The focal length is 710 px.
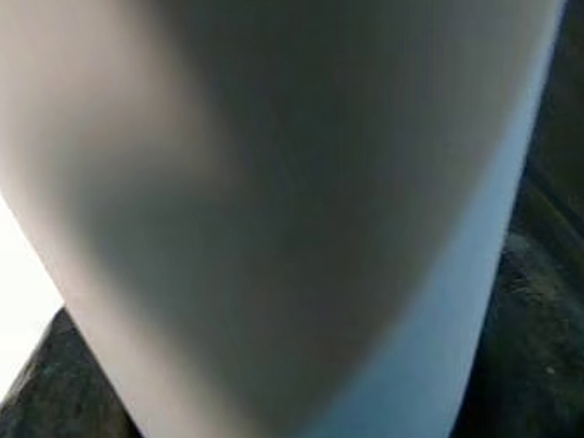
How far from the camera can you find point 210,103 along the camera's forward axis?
0.152 feet

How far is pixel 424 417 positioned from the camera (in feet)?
0.21

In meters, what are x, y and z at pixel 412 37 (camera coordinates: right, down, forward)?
(0.008, -0.012, 0.047)

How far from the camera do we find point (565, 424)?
6.1cm

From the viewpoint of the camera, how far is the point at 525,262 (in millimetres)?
72

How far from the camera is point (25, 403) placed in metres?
0.06

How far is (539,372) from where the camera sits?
0.208 ft

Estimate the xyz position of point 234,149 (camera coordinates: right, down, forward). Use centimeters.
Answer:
(-0.4, -0.5, 4.9)

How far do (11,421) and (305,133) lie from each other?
0.119ft

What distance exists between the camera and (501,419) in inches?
2.58

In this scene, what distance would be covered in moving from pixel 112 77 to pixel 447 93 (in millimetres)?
24

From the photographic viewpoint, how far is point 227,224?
5.3 cm

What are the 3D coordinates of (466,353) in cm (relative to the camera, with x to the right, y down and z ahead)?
(1.5, 1.2, 6.6)

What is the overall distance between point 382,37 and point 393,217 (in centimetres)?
1.6

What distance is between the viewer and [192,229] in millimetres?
53
